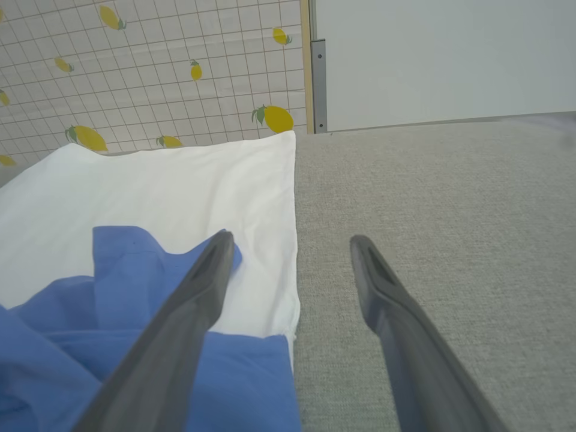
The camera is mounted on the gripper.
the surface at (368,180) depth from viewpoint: 0.272 m
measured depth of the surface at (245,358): 0.125 m
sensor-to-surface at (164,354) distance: 0.061 m
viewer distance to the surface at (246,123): 0.879 m
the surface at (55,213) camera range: 0.273 m
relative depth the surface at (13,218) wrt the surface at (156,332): 0.209 m
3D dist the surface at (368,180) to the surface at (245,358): 0.196 m
